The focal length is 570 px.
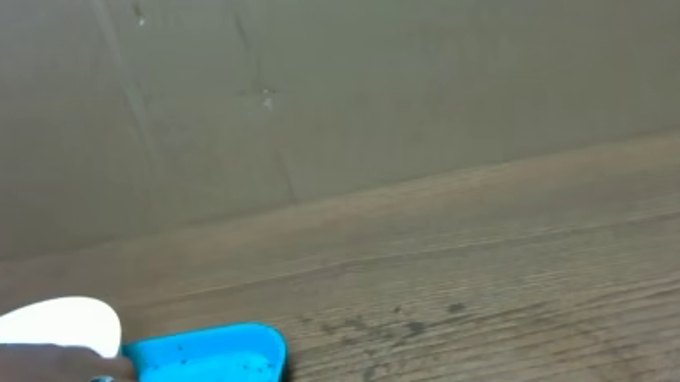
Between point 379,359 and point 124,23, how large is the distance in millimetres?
430

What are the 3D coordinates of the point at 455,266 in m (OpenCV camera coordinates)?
(0.093, 0.061, 0.454)

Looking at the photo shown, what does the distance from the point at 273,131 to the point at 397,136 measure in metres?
0.133

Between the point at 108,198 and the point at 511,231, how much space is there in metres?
0.463

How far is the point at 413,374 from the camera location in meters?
0.358

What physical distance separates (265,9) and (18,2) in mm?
247

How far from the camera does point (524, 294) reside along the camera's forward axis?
15.61 inches

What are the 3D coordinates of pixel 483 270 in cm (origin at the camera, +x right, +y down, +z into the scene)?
(11.3, 6.2, 43.7)

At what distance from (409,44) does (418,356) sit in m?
0.323

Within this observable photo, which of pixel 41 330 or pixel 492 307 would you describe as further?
pixel 41 330

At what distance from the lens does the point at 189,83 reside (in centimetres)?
61.5

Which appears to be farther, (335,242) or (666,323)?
(335,242)

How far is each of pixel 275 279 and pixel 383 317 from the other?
5.16 inches

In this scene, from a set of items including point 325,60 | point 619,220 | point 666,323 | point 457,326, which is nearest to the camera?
point 666,323

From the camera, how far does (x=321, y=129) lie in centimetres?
61.9

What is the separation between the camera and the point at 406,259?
19.00 inches

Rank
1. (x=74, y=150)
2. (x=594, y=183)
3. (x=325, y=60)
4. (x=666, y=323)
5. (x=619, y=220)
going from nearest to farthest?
(x=666, y=323), (x=619, y=220), (x=594, y=183), (x=325, y=60), (x=74, y=150)

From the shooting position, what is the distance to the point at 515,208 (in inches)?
20.08

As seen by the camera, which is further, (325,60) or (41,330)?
(325,60)

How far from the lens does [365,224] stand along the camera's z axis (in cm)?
56.5

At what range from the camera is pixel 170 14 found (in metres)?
0.587

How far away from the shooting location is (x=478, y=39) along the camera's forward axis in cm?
55.8

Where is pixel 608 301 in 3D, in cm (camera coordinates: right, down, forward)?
(18.0, 7.4, 36.6)
